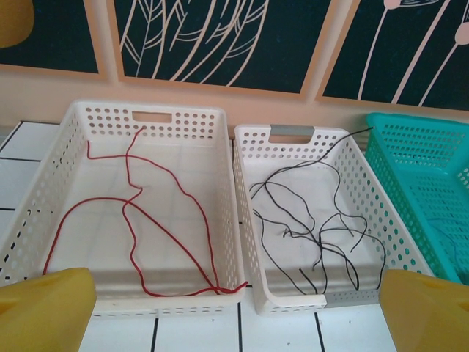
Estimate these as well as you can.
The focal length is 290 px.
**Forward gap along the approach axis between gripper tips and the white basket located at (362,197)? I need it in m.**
0.344

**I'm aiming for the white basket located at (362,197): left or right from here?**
right

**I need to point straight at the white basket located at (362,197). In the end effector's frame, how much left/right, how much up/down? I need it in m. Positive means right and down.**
0.210, 0.169

